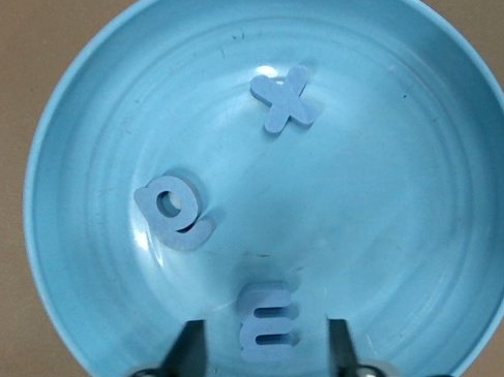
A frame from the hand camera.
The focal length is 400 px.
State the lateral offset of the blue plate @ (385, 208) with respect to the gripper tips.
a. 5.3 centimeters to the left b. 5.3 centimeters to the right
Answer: b.
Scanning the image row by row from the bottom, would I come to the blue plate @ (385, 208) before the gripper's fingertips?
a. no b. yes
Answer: a.
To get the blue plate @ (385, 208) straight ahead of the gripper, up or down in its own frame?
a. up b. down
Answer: a.
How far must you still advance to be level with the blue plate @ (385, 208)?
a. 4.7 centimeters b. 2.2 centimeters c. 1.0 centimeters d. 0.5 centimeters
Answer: b.
